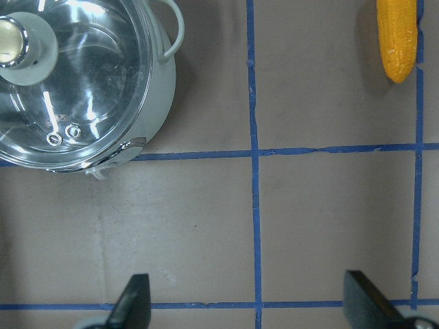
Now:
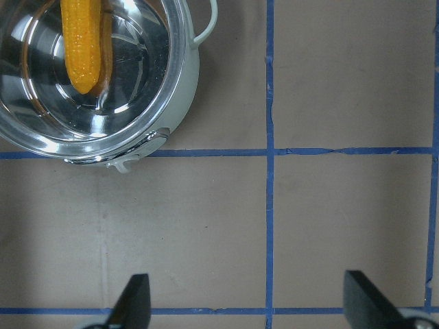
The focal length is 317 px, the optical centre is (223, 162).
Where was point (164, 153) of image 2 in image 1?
[153, 157]
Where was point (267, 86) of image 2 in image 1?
[249, 89]
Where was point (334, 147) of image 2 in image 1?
[317, 146]
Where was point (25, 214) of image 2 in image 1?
[26, 217]
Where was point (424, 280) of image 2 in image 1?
[410, 274]
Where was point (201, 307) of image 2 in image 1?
[193, 302]
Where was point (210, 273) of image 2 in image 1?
[201, 269]
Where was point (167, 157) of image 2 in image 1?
[156, 160]
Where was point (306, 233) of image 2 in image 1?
[292, 230]
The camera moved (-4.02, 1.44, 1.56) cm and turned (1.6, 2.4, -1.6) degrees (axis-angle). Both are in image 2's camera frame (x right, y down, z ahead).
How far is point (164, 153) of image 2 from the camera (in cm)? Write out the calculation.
In image 1: (153, 157)
Lens distortion: small
With the camera's turn undone = (153, 157) rotated by (-1.6, -2.4, 1.6) degrees = (139, 164)
Disparity in x = 139 − 164 = -25 px
Pixels from centre = 139 − 223 = -84 px
Depth = (focal length × move right − pixels from centre × move ahead) / disparity = (317 × (-4.02) − (-84) × 1.56) / (-25) = (-1274.34 − (-131.04)) / (-25) = -1143.3 / (-25) = 45.7 cm
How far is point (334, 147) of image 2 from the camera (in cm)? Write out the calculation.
In image 1: (317, 146)
Lens distortion: small
With the camera's turn undone = (317, 146) rotated by (-1.6, -2.4, 1.6) degrees = (303, 157)
Disparity in x = 303 − 334 = -31 px
Pixels from centre = 303 − 223 = 80 px
Depth = (focal length × move right − pixels from centre × move ahead) / disparity = (317 × (-4.02) − 80 × 1.56) / (-31) = (-1274.34 − 124.8) / (-31) = -1399.14 / (-31) = 45.1 cm
